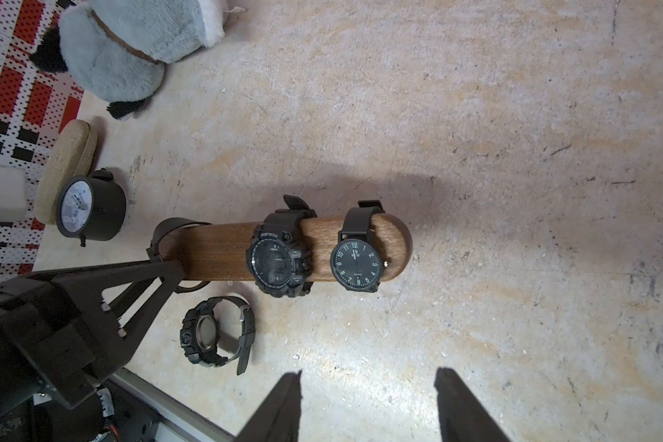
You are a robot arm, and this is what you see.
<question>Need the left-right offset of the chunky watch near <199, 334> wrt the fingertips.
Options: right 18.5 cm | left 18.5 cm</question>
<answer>left 18.5 cm</answer>
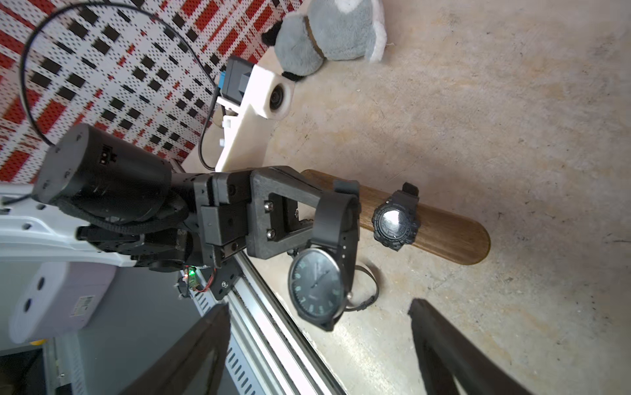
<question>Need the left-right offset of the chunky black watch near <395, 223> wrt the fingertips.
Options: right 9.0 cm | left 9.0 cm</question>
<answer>right 9.0 cm</answer>
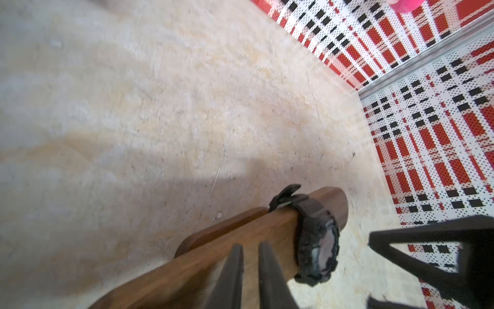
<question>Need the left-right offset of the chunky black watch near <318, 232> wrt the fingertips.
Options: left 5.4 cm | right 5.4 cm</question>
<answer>right 5.4 cm</answer>
